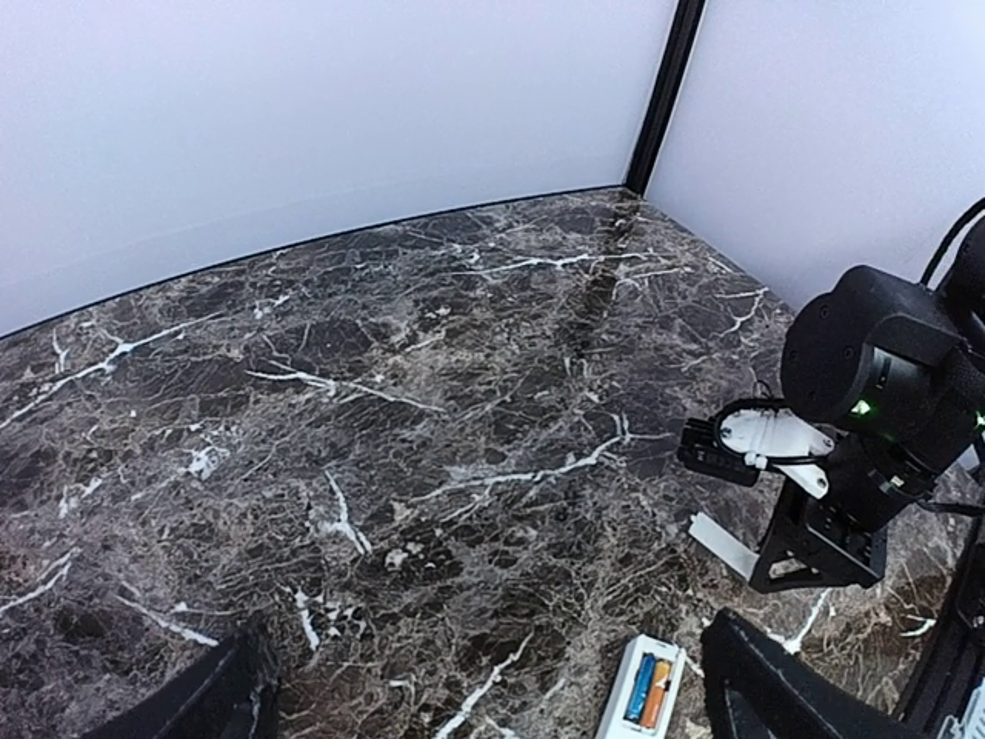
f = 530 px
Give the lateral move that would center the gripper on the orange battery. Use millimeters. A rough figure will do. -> 106 millimeters right.
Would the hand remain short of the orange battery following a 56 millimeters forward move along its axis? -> Yep.
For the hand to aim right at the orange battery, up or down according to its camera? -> Down.
